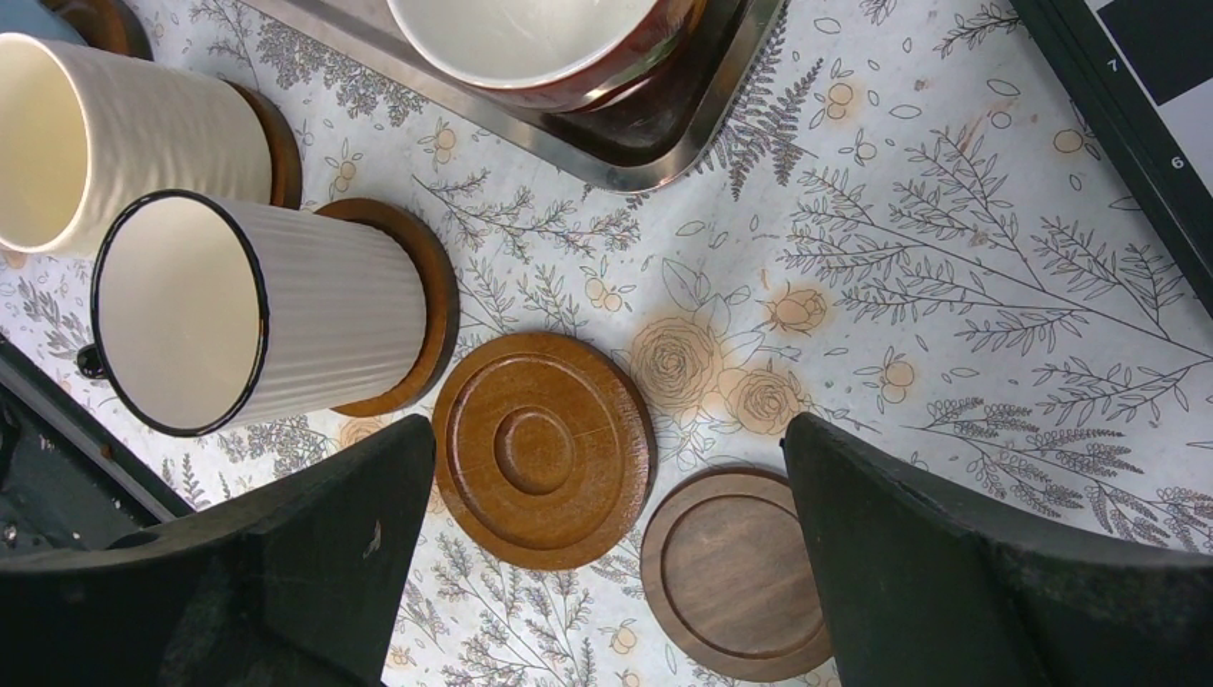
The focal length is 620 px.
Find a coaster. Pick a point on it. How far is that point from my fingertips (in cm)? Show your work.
Where the fingertips would meet: at (608, 427), depth ≈ 14.9 cm
Coaster: at (545, 471), depth ≈ 28.4 cm
Ahead = object depth - fingertip depth = 28.4 - 14.9 = 13.5 cm
Right of the fingertips ≈ -3.0 cm
Down from the fingertips ≈ 3.7 cm
Straight-line distance = √(ahead² + right² + down²) = √(13.5² + (-3.0)² + 3.7²) = 14.3 cm
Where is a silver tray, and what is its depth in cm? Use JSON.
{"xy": [625, 146], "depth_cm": 26.3}
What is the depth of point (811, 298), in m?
0.24
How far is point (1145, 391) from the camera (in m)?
0.21
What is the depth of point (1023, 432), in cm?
22.2
